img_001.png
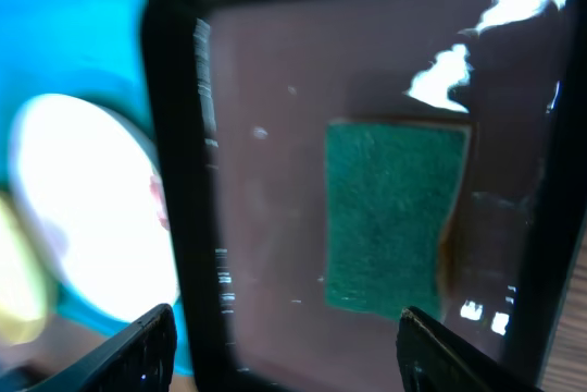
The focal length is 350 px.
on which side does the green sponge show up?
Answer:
right
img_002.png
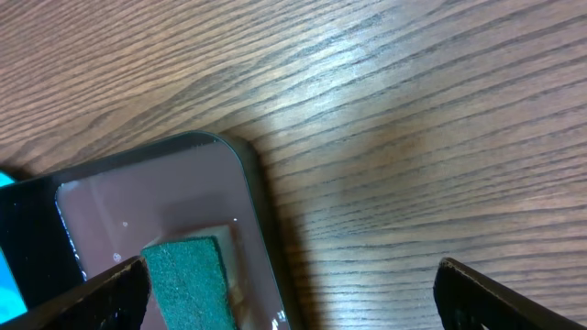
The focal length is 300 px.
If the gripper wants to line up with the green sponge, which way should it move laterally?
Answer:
left
